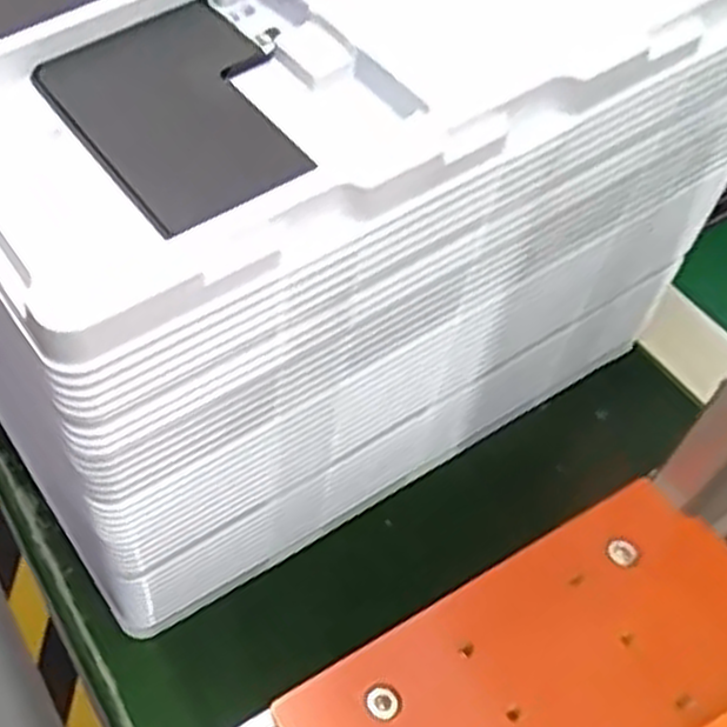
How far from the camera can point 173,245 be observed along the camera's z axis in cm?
22.1

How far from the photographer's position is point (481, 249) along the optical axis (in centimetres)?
30.2

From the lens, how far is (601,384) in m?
0.465

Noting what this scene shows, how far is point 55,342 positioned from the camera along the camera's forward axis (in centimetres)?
20.8

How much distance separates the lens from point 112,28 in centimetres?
27.9

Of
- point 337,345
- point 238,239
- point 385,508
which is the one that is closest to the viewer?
point 238,239

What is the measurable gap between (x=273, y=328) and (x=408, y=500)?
182 millimetres

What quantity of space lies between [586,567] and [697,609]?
3.0cm

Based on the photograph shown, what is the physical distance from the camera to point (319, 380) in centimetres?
29.3

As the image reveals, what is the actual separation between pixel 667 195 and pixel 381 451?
13.9 cm

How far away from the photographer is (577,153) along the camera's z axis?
294 mm

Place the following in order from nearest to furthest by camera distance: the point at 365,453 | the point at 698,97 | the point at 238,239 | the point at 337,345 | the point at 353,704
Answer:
the point at 238,239 → the point at 353,704 → the point at 337,345 → the point at 698,97 → the point at 365,453

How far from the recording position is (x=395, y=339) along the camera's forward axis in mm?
306

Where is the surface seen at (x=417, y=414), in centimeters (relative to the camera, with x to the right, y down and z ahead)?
(1.9, 2.0, 36.5)

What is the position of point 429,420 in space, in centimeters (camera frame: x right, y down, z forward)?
(2.4, 2.3, 37.7)

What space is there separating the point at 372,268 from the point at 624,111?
9.2 centimetres

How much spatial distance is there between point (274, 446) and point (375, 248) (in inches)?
3.30

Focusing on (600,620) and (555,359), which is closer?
(600,620)

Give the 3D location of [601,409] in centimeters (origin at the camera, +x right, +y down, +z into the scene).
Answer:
(10.6, 2.2, 45.3)

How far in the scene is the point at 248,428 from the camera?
288 mm

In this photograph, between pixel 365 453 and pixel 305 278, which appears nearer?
pixel 305 278

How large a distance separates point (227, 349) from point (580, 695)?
134 millimetres

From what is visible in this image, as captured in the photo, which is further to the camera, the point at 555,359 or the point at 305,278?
the point at 555,359
